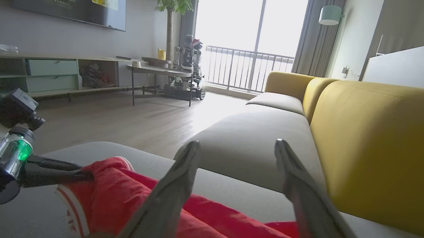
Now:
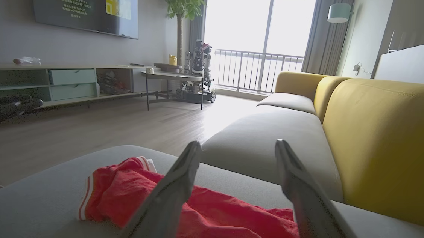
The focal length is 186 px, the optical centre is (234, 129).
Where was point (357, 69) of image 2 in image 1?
[345, 71]
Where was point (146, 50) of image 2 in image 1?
[133, 43]
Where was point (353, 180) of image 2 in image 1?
[339, 181]
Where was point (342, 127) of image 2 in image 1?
[329, 128]
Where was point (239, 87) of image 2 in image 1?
[229, 85]
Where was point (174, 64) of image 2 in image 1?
[163, 58]
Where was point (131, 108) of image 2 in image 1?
[115, 102]
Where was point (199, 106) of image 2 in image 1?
[188, 102]
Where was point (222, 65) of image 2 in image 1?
[213, 62]
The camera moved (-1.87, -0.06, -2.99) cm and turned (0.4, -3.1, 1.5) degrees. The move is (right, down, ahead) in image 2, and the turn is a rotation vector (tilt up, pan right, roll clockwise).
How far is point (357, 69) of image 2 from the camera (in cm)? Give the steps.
Match in image 1: (345, 71)
Lens distortion: small
Corrected for the turn = (345, 71) rotated by (-0.4, 3.1, -1.5) degrees = (357, 67)
Disparity in y = 67 - 69 = -2 px, too small to triangulate
Depth by eye: about 201.0 cm
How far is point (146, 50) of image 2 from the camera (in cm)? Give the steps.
Match in image 1: (133, 43)
Lens distortion: small
Corrected for the turn = (133, 43) rotated by (-0.4, 3.1, -1.5) degrees = (144, 49)
Disparity in x = 144 - 146 = -2 px, too small to triangulate
Depth by eye: about 305.5 cm
